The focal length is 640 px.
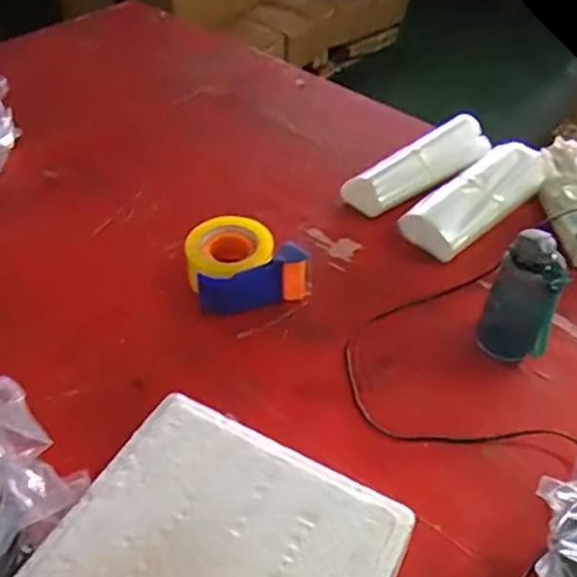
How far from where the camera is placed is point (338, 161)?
1.061 metres

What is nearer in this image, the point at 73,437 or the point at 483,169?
the point at 73,437

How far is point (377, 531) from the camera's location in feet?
1.852

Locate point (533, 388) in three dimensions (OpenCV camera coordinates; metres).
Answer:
(0.292, 0.120, 0.760)

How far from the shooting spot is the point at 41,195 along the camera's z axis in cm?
96.5

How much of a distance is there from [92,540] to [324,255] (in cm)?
47.9

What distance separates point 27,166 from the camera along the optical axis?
1012mm

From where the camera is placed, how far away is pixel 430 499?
0.671 m

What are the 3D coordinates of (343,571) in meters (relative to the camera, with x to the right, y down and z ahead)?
(0.047, 0.242, 0.543)

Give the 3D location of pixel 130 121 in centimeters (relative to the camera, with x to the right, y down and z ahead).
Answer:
(-25.2, -26.7, 102.1)

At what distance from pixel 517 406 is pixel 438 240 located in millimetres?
250

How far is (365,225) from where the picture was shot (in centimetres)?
92.2

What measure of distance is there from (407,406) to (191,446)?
0.243 metres

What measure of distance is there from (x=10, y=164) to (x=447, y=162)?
0.669m

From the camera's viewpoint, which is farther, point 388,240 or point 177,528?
point 388,240

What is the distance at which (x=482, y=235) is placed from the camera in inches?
35.49

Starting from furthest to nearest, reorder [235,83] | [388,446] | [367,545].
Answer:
1. [235,83]
2. [388,446]
3. [367,545]

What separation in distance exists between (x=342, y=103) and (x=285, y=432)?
633 millimetres

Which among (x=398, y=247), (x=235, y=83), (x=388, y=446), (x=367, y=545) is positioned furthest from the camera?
(x=235, y=83)

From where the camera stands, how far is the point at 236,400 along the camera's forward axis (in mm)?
781

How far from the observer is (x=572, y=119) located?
6.493 feet

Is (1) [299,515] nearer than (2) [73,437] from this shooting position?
Yes

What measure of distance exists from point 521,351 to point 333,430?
0.239 metres
